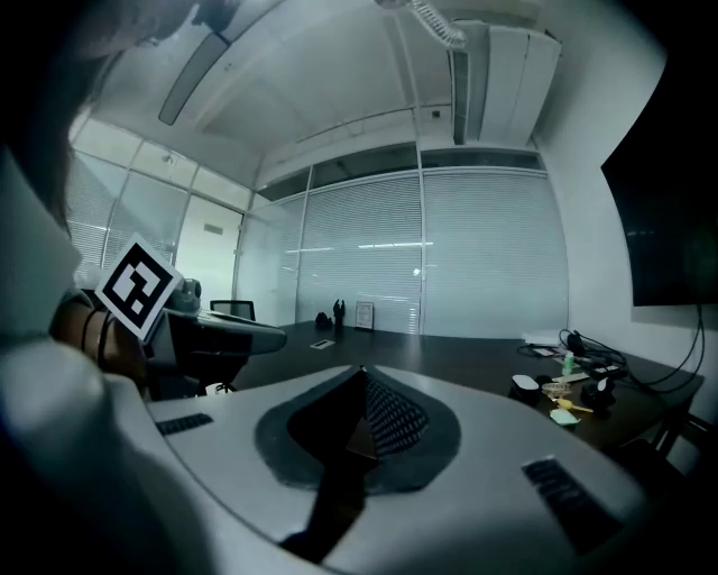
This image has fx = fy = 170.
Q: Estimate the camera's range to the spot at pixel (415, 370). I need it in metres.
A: 0.667 metres
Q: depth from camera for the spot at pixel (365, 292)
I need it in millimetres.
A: 1530 millimetres
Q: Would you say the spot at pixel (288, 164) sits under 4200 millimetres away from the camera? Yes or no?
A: Yes
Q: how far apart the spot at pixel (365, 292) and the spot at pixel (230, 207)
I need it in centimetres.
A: 249.2 centimetres
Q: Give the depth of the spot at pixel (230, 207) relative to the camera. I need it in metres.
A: 2.115 metres
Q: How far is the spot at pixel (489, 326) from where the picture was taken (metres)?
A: 1.118 metres
